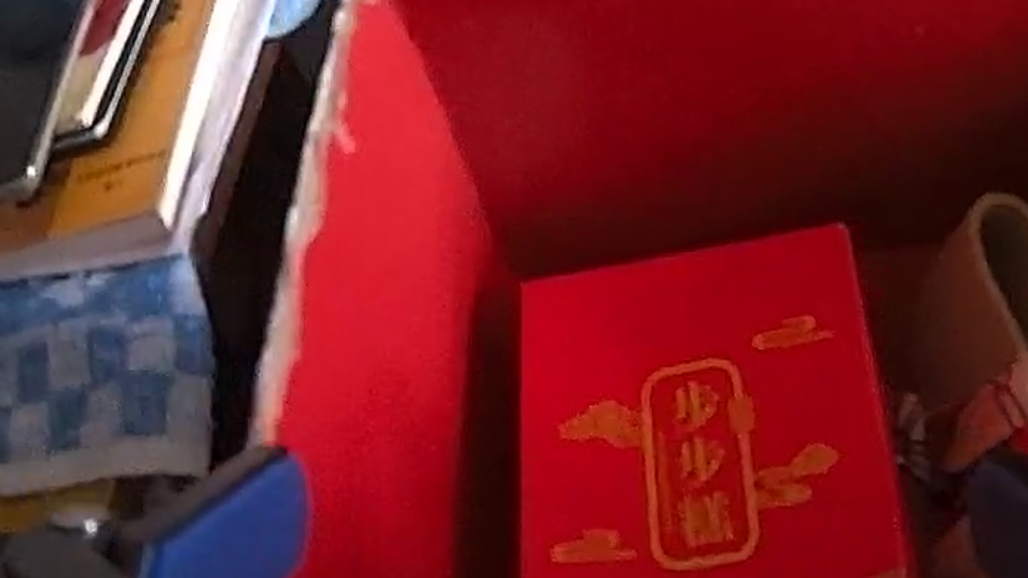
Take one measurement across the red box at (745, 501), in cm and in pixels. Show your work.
Physical size ≈ 7.9 cm
Opposite edges: (519, 524), (897, 486)
Apparent size = √((897 − 519)² + (524 − 486)²) = 380 px
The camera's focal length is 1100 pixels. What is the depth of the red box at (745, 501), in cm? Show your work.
Distance from the camera = focal length × physical size / apparent size = 1100 × 7.9 / 380 = 22.9 cm
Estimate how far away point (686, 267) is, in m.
0.256
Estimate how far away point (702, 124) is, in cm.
26.4
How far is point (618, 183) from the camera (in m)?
0.282
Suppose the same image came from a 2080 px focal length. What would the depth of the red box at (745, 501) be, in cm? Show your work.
Distance from the camera = focal length × physical size / apparent size = 2080 × 7.9 / 380 = 43.2 cm
